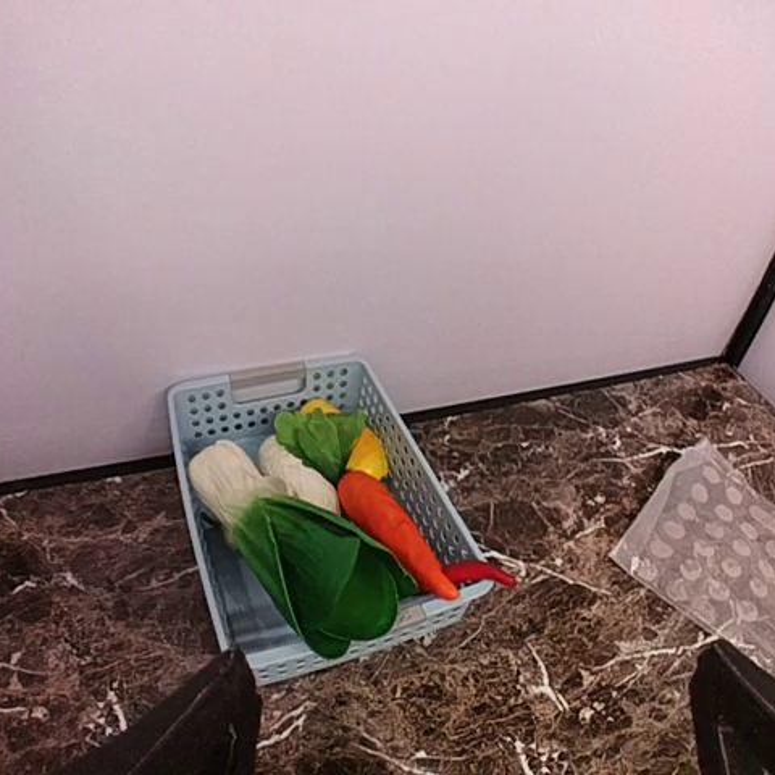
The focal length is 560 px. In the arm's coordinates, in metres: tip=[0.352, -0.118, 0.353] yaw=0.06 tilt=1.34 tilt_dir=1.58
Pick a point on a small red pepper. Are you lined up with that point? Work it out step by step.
Small red pepper: pixel (462, 573)
Going straight down, the gripper lands: below the image
Error right in the image ≈ 0.046 m
Error up in the image ≈ 0.193 m
Image right, in the arm's axes = (cos(yaw), sin(yaw)) = (cos(0.06), sin(0.06)) = (0.998, 0.060)
Image up, in the arm's axes = (-sin(yaw), cos(yaw)) = (-0.060, 0.998)
Move = error right × image right + error up × image up = 0.046 × (0.998, 0.060) + 0.193 × (-0.060, 0.998) = (0.034, 0.195) m
Target = tip + move = (0.352, -0.118) + (0.034, 0.195) = (0.386, 0.077) m
Length of the move = √(0.034² + 0.195²) = 0.198 m
Lined up (within 0.02 m)? 0.198 ≥ 0.02, so no
